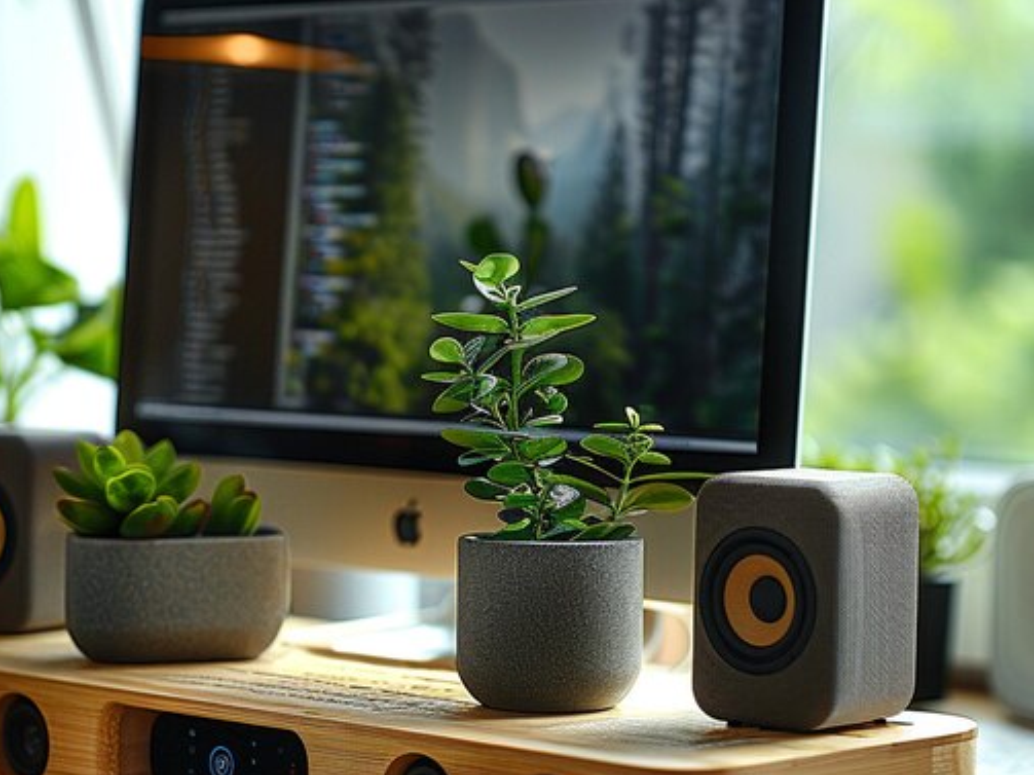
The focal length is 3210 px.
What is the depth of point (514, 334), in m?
1.61
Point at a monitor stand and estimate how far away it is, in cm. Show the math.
Position in the image: (436, 621)
Edges: (297, 609), (691, 634)
Span in pixels = sqrt((691 - 297)**2 + (634 - 609)**2) = 395 px
Physical span ~ 22.9 cm
Distance = focal length * physical span / span in pixels = 3210 * 22.9 / 395 = 186.1 cm
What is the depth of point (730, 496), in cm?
155.2
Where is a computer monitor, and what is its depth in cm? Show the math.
Position in the image: (428, 177)
Edges: (126, 313), (817, 116)
Span in pixels = sqrt((817 - 126)**2 + (313 - 116)**2) = 719 px
Physical span ~ 41.0 cm
Distance = focal length * physical span / span in pixels = 3210 * 41.0 / 719 = 183.0 cm
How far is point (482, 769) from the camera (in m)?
1.52
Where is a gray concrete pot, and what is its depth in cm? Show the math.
Position in the image: (175, 597)
Edges: (64, 603), (286, 591)
Span in pixels = sqrt((286 - 64)**2 + (603 - 591)**2) = 222 px
Physical span ~ 11.8 cm
Distance = focal length * physical span / span in pixels = 3210 * 11.8 / 222 = 170.6 cm
